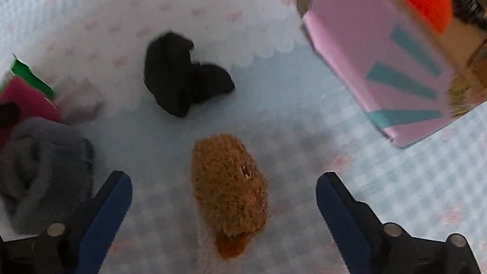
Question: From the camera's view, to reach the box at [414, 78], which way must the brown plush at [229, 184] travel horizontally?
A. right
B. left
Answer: A

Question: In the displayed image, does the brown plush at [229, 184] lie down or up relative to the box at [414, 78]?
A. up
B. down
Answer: B

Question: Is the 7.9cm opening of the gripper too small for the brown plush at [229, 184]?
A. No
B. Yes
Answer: A

